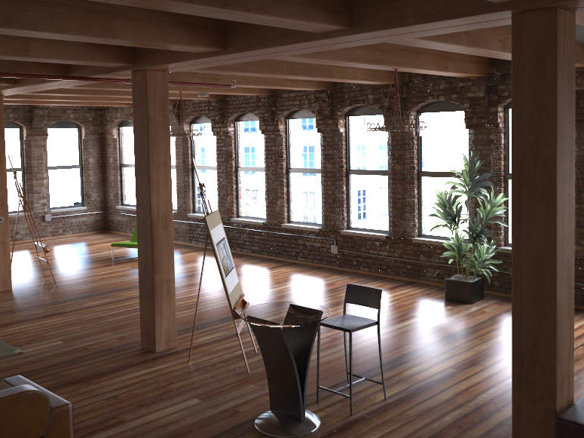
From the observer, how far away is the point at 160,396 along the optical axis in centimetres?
617

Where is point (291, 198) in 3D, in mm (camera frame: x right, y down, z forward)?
(-15, -389, 12666)

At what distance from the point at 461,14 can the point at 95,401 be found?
4.51 metres

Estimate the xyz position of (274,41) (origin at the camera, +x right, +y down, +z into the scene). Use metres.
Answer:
(-0.14, -1.48, 5.47)

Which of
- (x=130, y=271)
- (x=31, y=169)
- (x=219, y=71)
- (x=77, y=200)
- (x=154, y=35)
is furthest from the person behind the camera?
(x=77, y=200)

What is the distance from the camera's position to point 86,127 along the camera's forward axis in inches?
650

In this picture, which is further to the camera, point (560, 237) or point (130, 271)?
point (130, 271)

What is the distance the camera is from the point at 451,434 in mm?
5311

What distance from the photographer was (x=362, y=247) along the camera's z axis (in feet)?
37.3

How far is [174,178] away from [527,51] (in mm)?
11838

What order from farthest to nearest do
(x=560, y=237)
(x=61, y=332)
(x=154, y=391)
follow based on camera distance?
1. (x=61, y=332)
2. (x=154, y=391)
3. (x=560, y=237)

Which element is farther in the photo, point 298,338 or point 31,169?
point 31,169

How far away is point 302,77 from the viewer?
881 centimetres

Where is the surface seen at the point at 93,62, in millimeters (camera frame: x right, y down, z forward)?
(-2007, -1578, 6656)

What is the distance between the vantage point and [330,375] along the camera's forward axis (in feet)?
21.7

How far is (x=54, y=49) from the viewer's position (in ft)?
20.6

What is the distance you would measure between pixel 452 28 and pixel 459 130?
18.2 feet

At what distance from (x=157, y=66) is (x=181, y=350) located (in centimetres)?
310

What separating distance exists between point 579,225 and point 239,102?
689cm

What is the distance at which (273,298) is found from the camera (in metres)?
9.79

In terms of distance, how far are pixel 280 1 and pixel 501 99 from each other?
5.80 m

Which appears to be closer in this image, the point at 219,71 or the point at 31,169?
the point at 219,71

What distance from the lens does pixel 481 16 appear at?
4.26m
